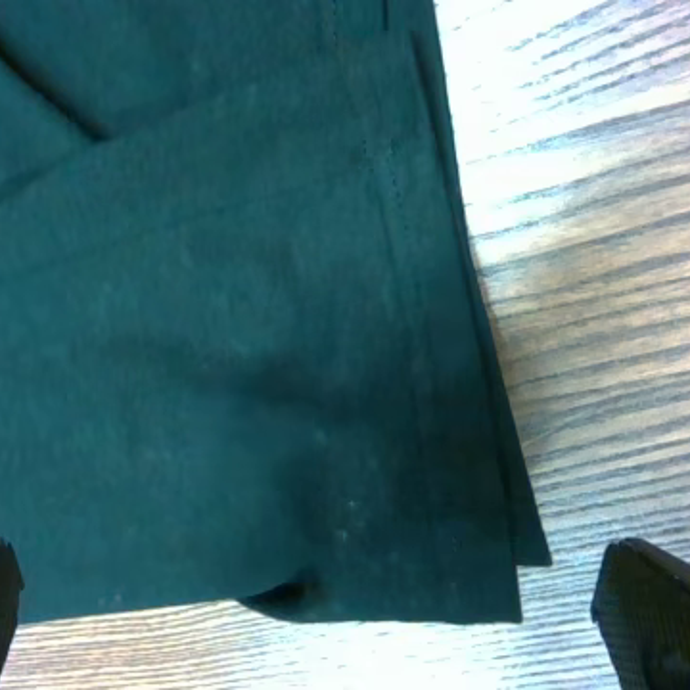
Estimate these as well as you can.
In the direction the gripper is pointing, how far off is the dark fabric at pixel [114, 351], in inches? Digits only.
4.2
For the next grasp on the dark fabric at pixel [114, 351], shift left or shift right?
left
